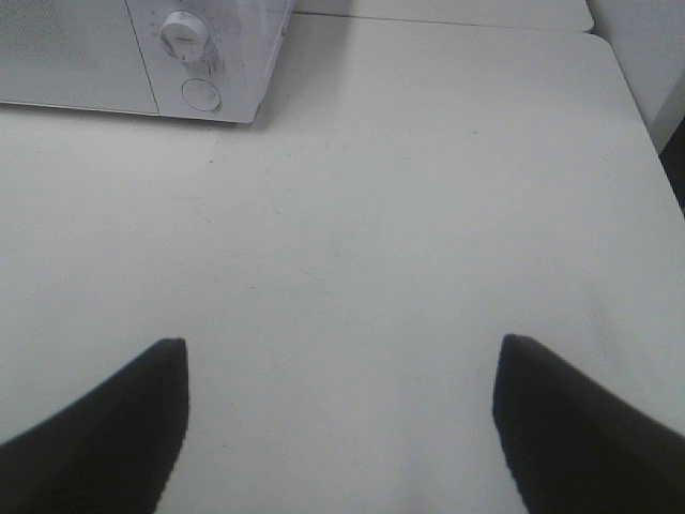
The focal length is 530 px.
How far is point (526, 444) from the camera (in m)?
0.105
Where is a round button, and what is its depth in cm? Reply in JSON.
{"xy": [200, 95], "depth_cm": 50.2}
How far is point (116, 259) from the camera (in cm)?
43.6
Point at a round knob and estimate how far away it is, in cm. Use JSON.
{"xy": [184, 36], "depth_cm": 43.9}
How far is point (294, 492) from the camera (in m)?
0.328
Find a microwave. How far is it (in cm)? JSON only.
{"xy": [155, 58], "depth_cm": 47.6}
